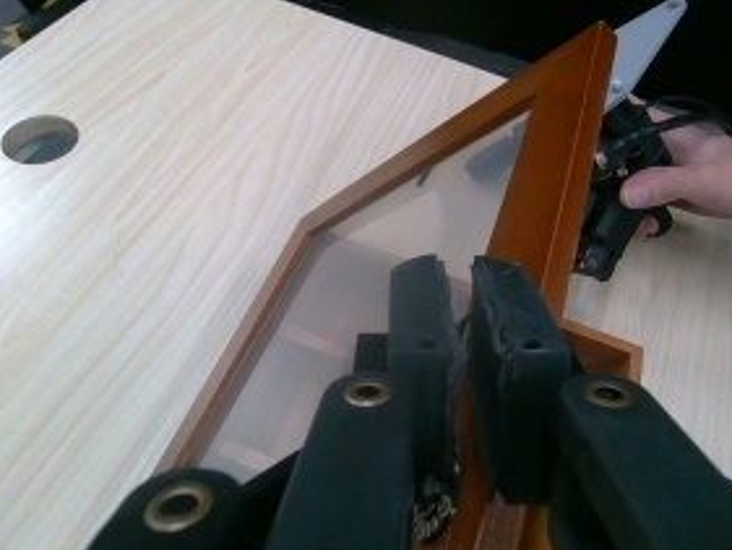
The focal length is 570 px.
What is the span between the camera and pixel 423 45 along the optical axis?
26.33 inches

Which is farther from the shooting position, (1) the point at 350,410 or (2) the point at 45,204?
(2) the point at 45,204

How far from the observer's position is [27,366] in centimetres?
32.2

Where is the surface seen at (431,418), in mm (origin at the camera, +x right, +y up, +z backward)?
(9, -20, -80)

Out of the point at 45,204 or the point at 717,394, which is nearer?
the point at 717,394

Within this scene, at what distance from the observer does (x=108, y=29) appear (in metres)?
0.496

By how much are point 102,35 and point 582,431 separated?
542mm

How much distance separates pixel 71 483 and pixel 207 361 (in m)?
0.089

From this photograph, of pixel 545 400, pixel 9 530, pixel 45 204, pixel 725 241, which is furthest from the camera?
pixel 725 241

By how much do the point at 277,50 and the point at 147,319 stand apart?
0.920 feet

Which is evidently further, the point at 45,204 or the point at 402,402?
the point at 45,204

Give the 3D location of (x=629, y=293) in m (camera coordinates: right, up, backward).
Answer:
(0.186, -0.013, -0.386)

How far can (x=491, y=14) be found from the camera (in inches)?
24.99

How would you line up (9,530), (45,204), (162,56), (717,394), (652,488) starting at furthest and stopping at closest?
(162,56)
(45,204)
(717,394)
(9,530)
(652,488)

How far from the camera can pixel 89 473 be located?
29.4cm

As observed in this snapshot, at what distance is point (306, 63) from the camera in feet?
1.627

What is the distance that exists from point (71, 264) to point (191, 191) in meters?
0.091

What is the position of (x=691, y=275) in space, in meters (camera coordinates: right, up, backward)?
(0.240, 0.000, -0.401)

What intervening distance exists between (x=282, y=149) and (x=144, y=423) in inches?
8.75

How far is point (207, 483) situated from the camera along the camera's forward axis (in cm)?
6.3

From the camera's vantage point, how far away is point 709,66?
569 mm

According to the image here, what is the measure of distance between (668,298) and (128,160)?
0.398 metres

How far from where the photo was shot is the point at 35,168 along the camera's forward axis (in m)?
0.402
